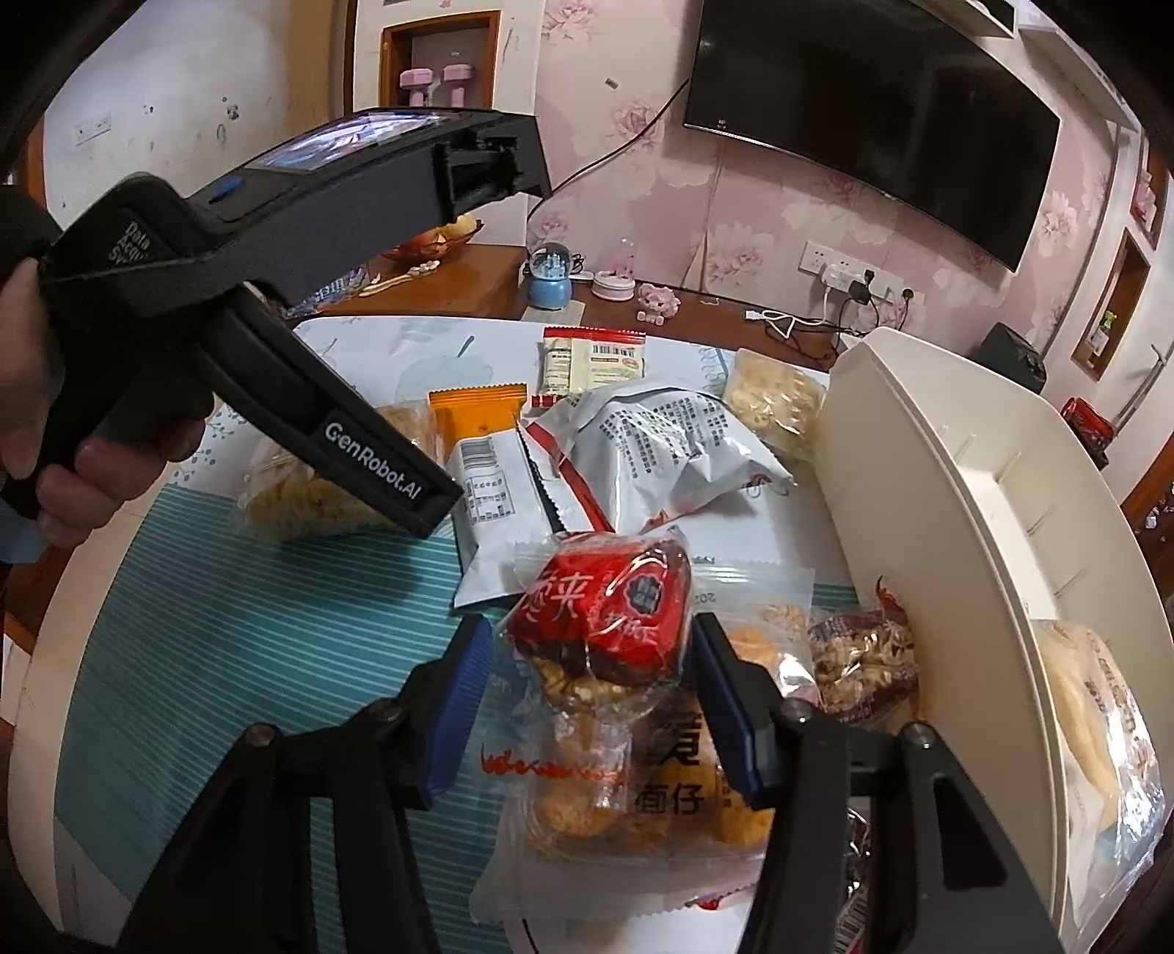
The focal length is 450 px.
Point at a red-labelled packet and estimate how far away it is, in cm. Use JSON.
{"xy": [610, 610], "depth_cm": 11.3}
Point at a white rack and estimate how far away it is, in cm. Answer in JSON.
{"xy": [954, 514], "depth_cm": 11.9}
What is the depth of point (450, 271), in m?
0.804
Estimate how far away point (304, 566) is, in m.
0.179
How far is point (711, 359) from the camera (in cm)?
32.0
